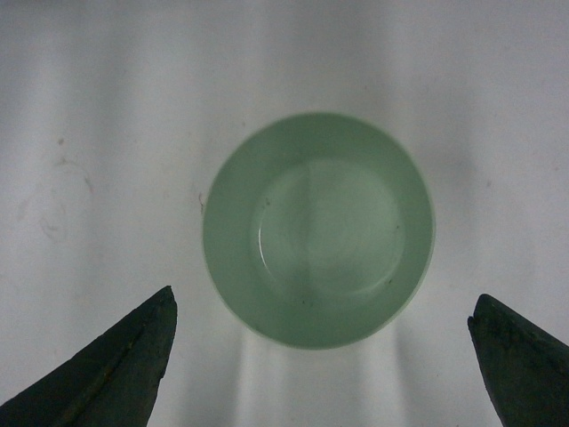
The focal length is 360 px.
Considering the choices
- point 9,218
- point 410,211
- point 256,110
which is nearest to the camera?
point 410,211

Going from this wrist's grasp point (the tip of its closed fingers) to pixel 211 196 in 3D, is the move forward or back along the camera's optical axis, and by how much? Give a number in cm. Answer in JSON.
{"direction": "forward", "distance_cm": 9.6}

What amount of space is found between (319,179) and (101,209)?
163mm

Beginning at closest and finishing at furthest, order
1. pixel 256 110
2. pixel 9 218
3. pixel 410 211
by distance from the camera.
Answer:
pixel 410 211 → pixel 256 110 → pixel 9 218

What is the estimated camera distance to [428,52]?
0.727 ft

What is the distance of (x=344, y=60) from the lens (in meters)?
0.234

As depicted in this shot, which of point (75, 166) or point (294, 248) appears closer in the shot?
point (294, 248)

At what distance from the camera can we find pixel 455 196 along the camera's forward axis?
204 millimetres

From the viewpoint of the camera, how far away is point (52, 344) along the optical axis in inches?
9.99

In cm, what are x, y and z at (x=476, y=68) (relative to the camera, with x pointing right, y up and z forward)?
(11.0, 9.1, 21.3)

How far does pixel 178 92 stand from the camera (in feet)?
0.859

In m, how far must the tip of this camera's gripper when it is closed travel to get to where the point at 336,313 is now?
0.110

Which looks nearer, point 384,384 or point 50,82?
point 384,384

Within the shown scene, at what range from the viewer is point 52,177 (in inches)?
10.97

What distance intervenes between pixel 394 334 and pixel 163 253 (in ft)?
0.518

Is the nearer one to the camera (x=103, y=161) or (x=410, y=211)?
(x=410, y=211)

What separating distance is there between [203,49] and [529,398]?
276 millimetres

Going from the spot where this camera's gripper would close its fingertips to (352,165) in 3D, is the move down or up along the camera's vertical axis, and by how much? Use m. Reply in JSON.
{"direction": "up", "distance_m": 0.057}

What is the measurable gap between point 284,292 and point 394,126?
122 mm

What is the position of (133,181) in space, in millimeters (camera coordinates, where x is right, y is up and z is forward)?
(-116, 29, 258)

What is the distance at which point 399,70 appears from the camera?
224 millimetres

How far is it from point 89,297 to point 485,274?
259 millimetres

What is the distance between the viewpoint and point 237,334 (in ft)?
0.734

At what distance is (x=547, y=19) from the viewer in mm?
208

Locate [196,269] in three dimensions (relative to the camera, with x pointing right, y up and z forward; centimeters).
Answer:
(-6.4, -3.3, 23.6)

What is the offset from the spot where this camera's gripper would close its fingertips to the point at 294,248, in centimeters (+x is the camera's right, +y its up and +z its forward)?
(-0.8, 0.5, 12.1)

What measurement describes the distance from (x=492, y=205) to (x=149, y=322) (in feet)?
0.621
